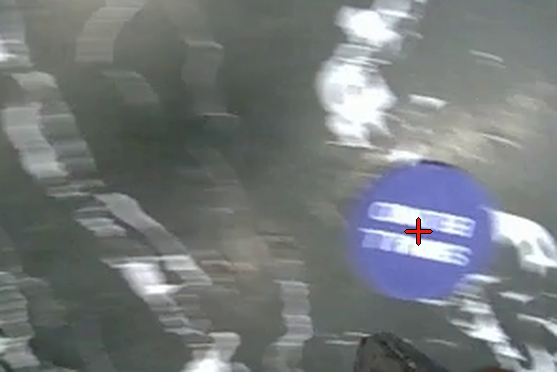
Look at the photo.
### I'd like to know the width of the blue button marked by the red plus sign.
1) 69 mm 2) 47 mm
2

